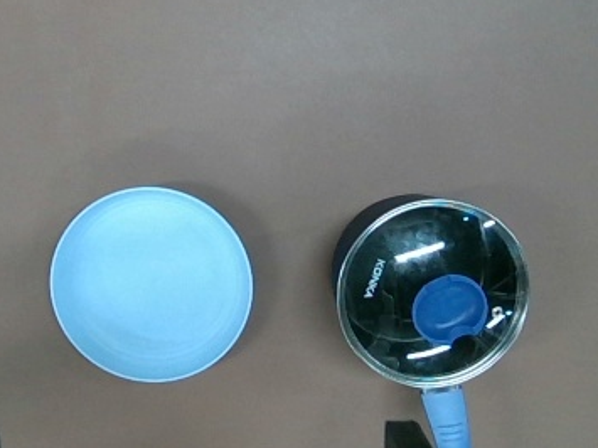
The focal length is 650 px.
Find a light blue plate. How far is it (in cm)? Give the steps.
Pixel: (152, 270)
Edge pixels: (51, 284), (251, 284)
Span in pixels = 251 − 51 = 200 px
True span ≈ 19.8 cm
Distance from the camera = focal length × true span ÷ span in pixels = 650 × 19.8 ÷ 200 = 64.3 cm
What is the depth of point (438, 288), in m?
0.535
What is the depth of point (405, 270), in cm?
56.4
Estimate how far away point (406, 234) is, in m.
0.566
